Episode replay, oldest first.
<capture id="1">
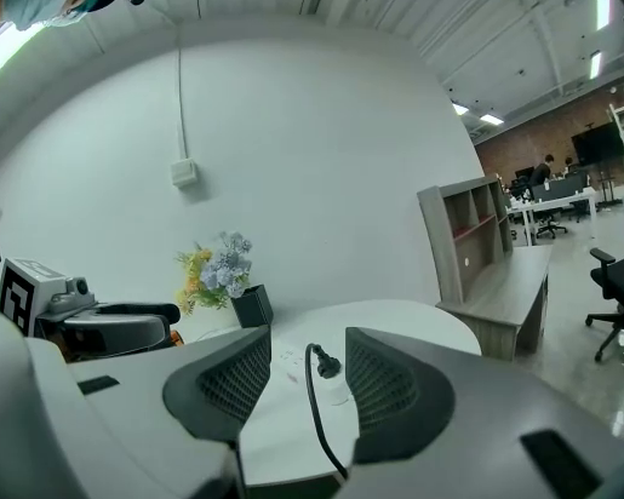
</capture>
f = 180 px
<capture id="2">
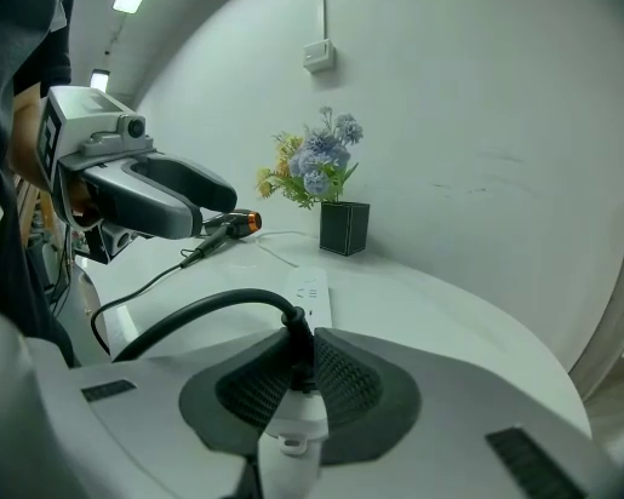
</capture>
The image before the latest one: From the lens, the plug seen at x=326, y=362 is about 24.5 centimetres away.
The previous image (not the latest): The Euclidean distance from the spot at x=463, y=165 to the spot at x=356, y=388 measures 168.2 centimetres.
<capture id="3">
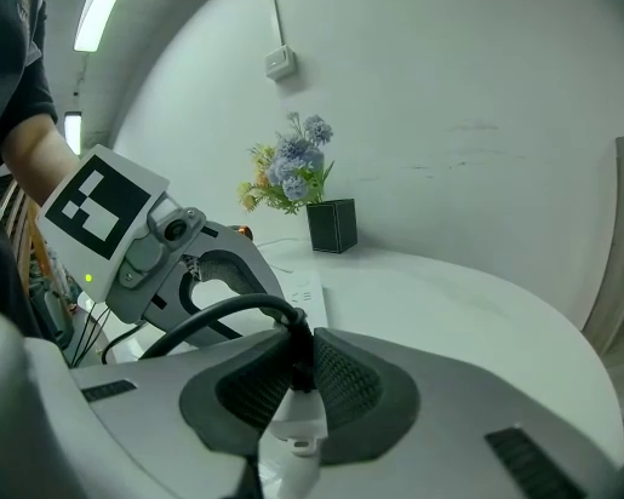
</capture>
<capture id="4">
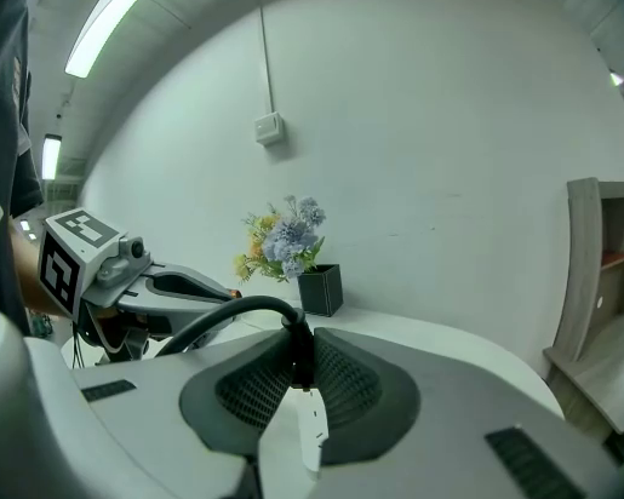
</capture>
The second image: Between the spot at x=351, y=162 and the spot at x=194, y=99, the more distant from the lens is the spot at x=194, y=99.
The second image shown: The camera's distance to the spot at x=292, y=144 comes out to 38.1 centimetres.
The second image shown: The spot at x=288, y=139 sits 38.1 centimetres from the camera.
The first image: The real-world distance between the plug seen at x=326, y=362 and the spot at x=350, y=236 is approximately 58.8 centimetres.
